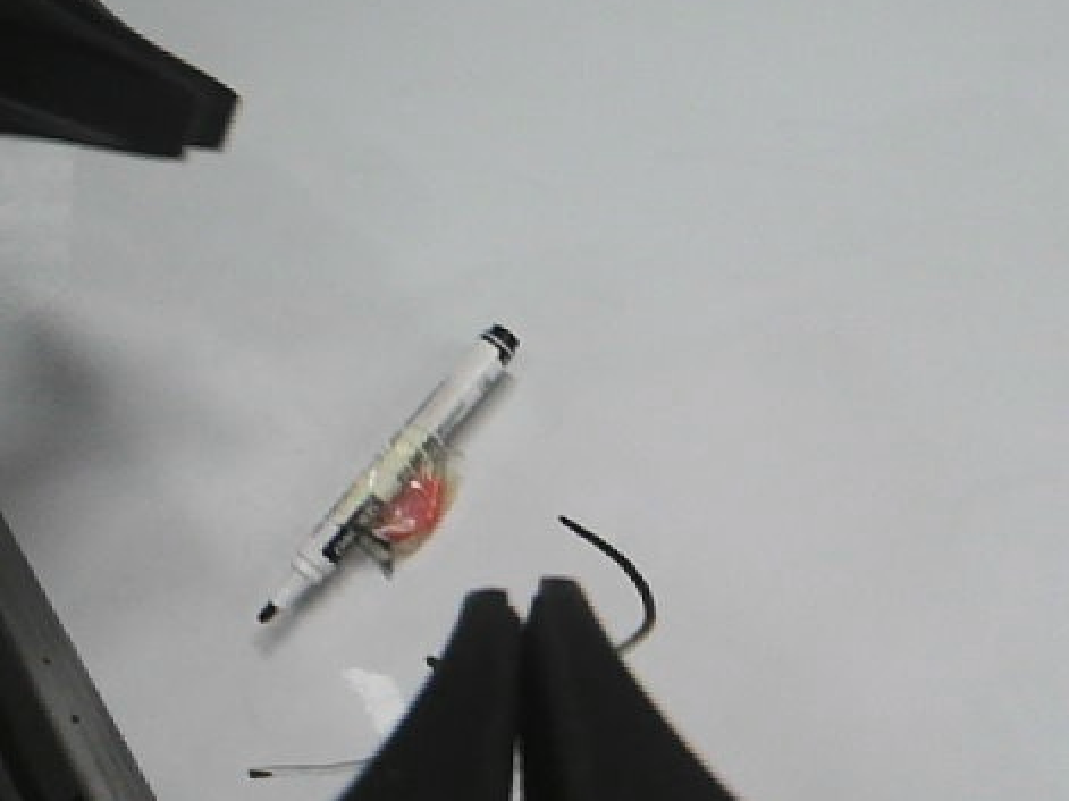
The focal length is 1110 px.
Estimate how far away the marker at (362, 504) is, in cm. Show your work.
Physical span: about 13.9 cm
Edge pixels: (263, 620), (511, 333)
Span in pixels = sqrt((511 - 263)^2 + (620 - 333)^2) = 379 px
Depth = focal length * physical span / span in pixels = 1110 * 13.9 / 379 = 40.7 cm
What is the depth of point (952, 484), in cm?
35.2
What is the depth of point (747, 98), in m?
0.475
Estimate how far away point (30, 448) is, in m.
0.514
